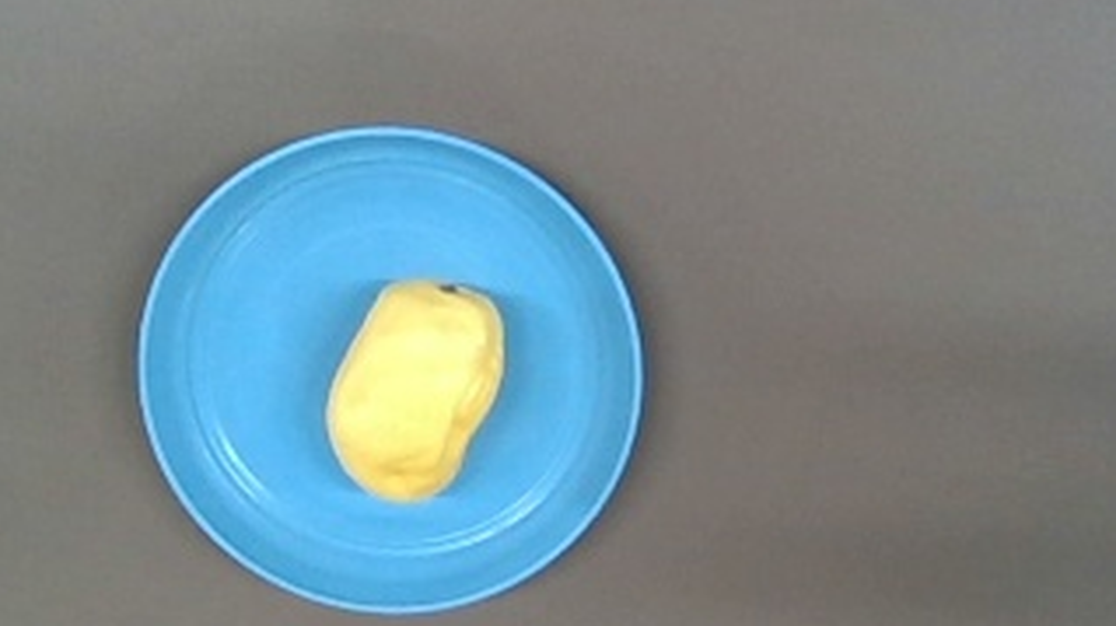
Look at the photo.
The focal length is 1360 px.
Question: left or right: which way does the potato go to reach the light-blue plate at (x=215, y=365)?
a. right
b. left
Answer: b

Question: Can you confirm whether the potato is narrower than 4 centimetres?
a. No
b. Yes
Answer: a

